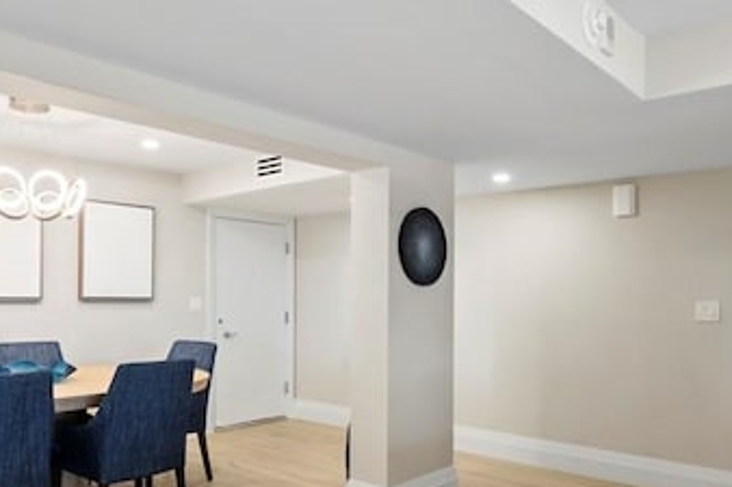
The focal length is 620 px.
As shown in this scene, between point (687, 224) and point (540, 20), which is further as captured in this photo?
point (687, 224)

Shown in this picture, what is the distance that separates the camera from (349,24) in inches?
74.2

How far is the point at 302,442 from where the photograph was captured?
16.6 feet

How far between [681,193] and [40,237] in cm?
438

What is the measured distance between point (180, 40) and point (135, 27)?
0.49ft

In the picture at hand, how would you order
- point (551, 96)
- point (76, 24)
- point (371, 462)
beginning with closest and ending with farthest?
1. point (76, 24)
2. point (551, 96)
3. point (371, 462)

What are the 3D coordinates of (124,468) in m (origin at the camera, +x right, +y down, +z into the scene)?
(-1.16, 1.08, 2.79)

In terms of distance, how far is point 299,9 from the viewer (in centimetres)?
178

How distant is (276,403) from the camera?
5.99 meters

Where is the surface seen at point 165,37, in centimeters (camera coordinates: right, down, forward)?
(-63, -64, 194)

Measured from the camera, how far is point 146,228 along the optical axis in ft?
16.5

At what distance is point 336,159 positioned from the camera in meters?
3.22

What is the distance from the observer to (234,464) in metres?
4.35

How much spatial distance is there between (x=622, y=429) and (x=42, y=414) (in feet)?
11.9

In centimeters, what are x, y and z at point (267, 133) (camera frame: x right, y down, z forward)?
(-44, -48, 273)

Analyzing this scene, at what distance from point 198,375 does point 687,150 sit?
3.09 meters

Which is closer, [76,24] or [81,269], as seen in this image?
[76,24]

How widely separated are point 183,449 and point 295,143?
1642 mm

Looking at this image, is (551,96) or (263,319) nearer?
(551,96)

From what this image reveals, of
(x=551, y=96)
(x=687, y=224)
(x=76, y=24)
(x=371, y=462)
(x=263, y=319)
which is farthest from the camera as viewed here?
(x=263, y=319)

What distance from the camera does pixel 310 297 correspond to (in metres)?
6.12

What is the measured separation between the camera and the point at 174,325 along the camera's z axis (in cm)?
522

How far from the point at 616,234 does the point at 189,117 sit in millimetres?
3192
